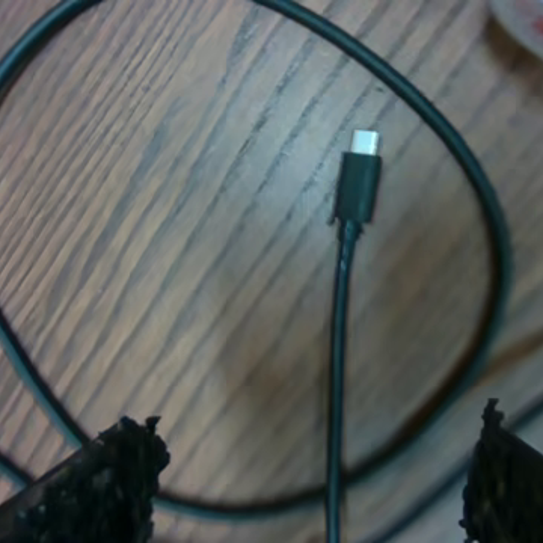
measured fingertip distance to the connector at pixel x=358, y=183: 8.1 cm.
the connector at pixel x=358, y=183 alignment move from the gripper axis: 1.2 cm right, 3.4 cm up.
